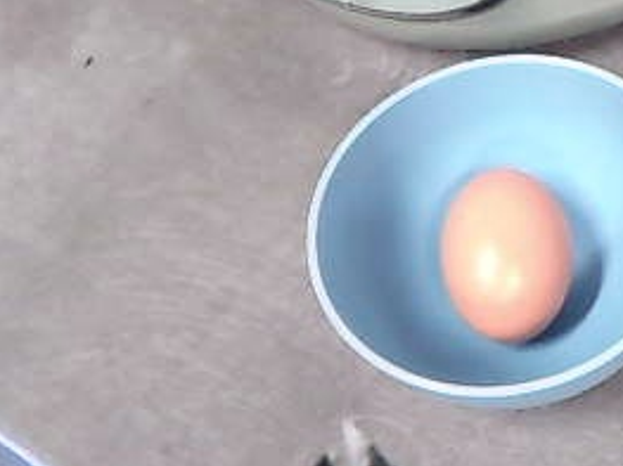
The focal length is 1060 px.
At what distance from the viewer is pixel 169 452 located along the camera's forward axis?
38.2cm

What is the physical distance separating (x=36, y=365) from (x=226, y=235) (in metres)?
0.089

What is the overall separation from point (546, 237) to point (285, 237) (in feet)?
0.373

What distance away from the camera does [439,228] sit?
37.6 cm

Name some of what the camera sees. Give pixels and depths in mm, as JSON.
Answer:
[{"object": "egg", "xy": [505, 249], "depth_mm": 338}]

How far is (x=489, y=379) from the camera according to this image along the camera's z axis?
1.098ft

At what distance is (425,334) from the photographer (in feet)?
1.165

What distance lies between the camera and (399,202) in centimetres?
37.2

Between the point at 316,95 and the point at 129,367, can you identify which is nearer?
the point at 129,367

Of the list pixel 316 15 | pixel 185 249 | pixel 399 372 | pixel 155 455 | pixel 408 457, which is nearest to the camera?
pixel 399 372

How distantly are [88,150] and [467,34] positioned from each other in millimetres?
172

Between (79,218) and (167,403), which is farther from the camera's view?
(79,218)

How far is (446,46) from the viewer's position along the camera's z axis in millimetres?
420

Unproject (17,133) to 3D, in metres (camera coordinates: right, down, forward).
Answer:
(-0.130, -0.044, 0.483)

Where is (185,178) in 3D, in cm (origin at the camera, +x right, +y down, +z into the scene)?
(-5.2, -2.2, 44.3)

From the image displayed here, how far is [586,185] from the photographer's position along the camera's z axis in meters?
0.360

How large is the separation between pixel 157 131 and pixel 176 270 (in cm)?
7.1

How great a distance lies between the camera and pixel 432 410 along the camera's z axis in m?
0.361
